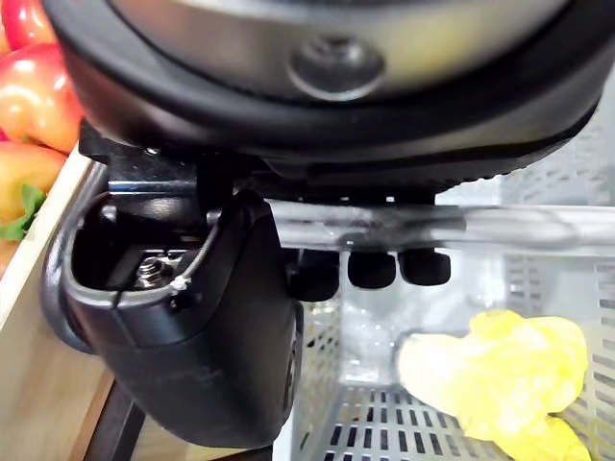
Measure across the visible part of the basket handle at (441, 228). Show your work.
Actual size ≈ 1.4 cm
Edge pixels: (441, 247), (442, 205)
Apparent size = sqrt((442 - 441)^2 + (247 - 205)^2) = 42 px
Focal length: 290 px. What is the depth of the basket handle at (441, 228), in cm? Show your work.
Depth = focal length * actual size / apparent size = 290 * 1.4 / 42 = 9.7 cm
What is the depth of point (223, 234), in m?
0.060
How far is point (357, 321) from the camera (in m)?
0.339
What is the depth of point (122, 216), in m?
0.063
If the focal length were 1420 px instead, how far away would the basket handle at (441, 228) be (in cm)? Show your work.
Depth = focal length * actual size / apparent size = 1420 * 1.4 / 42 = 47.3 cm
